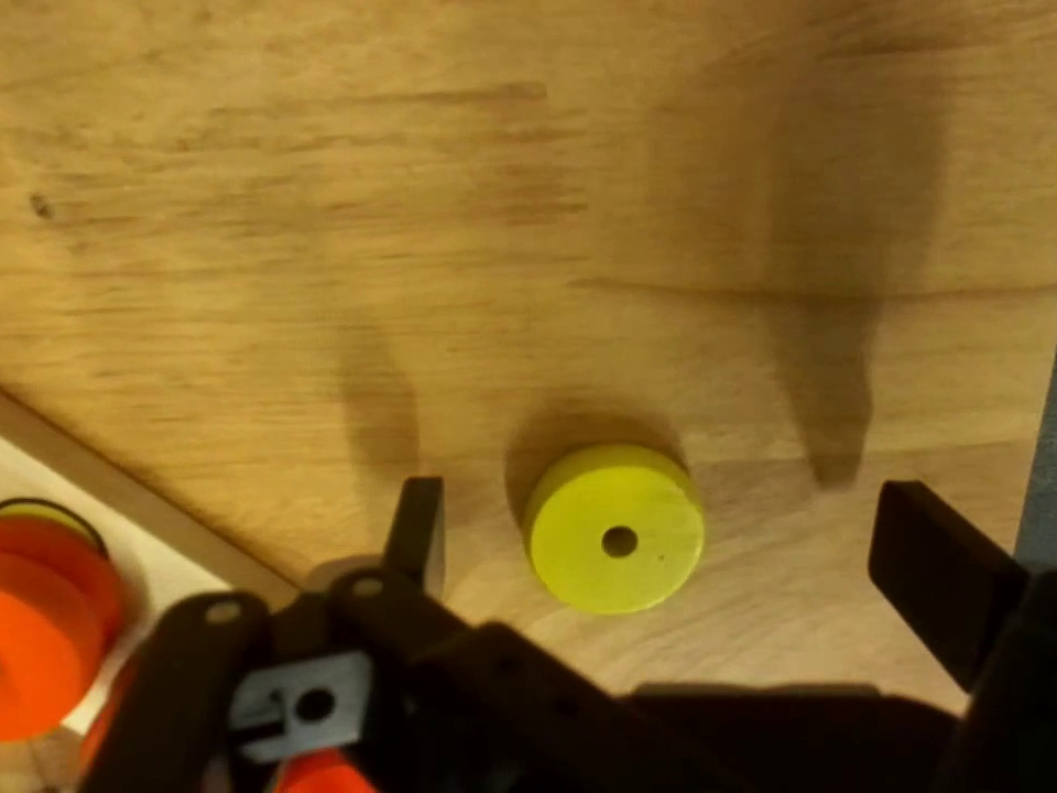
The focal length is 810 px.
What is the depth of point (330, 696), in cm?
11.4
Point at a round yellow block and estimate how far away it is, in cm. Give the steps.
Location: (591, 556)
Edges: (525, 529), (704, 529)
Apparent size = 704 − 525 = 179 px
Real size ≈ 3.5 cm
Depth = focal length × real size / apparent size = 810 × 3.5 / 179 = 15.8 cm
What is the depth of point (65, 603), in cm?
14.6
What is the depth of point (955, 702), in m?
0.196
